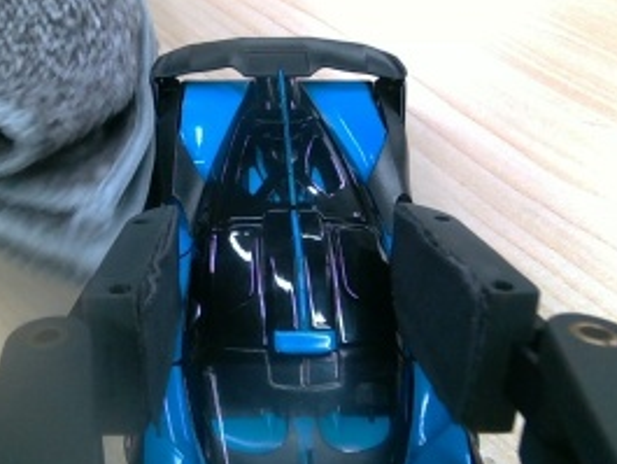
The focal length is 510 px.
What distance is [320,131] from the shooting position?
0.366 ft

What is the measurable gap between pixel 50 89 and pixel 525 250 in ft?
0.440

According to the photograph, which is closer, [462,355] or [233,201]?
[462,355]

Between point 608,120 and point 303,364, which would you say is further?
point 608,120

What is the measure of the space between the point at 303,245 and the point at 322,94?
49mm

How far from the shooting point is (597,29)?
0.209 metres

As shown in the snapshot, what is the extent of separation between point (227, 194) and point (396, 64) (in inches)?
2.25

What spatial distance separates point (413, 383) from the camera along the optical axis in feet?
0.287

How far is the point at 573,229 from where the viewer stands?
0.157 meters

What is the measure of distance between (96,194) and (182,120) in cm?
3.0

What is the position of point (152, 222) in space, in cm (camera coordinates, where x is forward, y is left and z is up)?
(8.5, 2.7, 0.2)

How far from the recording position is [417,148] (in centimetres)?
16.9

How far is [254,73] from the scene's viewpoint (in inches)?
4.93

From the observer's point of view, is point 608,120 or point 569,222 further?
point 608,120

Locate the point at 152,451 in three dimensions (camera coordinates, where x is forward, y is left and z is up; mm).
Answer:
(78, 25, -35)

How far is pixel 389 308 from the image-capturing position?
9.2 cm

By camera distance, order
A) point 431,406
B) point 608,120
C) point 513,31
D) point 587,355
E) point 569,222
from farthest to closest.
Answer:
1. point 513,31
2. point 608,120
3. point 569,222
4. point 431,406
5. point 587,355

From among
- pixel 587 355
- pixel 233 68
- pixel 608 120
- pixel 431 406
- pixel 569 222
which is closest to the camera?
pixel 587 355

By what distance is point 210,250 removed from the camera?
9.1 centimetres

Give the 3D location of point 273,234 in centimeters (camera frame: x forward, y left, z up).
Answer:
(9.0, 0.7, 0.0)

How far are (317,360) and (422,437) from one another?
21 mm

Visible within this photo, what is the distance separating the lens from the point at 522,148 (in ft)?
0.566

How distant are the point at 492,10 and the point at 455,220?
15.6cm
